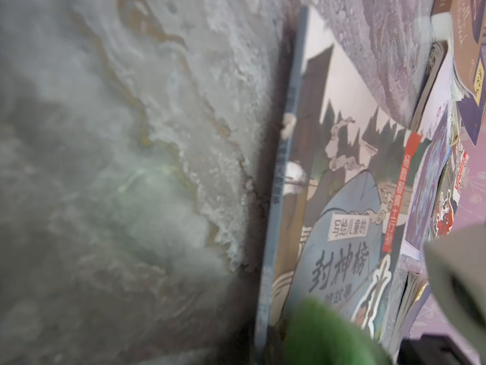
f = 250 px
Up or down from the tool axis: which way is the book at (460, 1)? up
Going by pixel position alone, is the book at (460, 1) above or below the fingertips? above
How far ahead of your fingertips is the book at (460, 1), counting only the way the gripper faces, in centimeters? 21.1 cm
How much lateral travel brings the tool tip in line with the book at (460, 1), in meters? 0.180 m right
